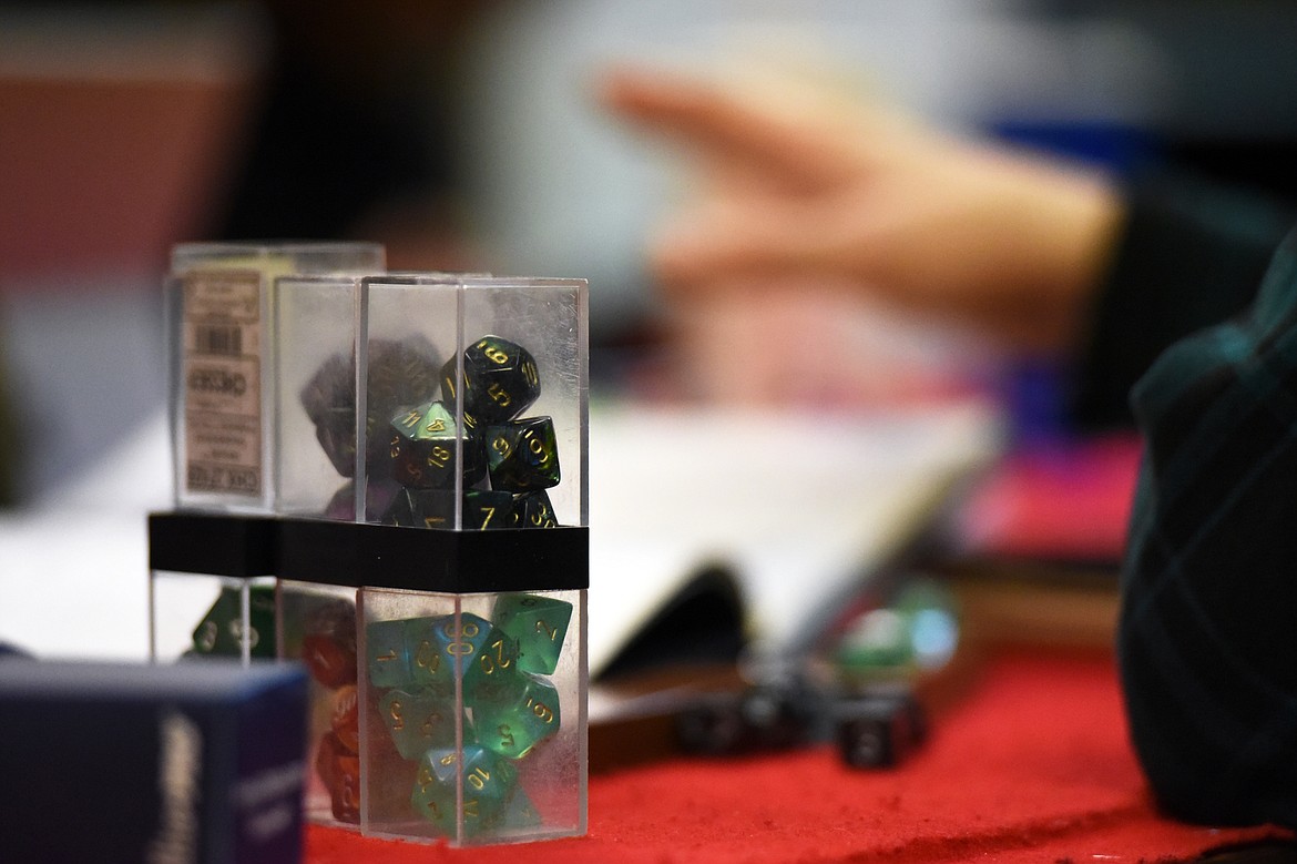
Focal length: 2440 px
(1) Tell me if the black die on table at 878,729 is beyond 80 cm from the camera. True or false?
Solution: False
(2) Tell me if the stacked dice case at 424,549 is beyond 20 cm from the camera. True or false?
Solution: True
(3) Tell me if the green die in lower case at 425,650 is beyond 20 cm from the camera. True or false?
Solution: True
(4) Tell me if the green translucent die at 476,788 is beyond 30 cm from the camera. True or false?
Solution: True
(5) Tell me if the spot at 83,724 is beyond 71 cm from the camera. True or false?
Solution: False
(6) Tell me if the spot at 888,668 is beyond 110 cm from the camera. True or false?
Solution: False
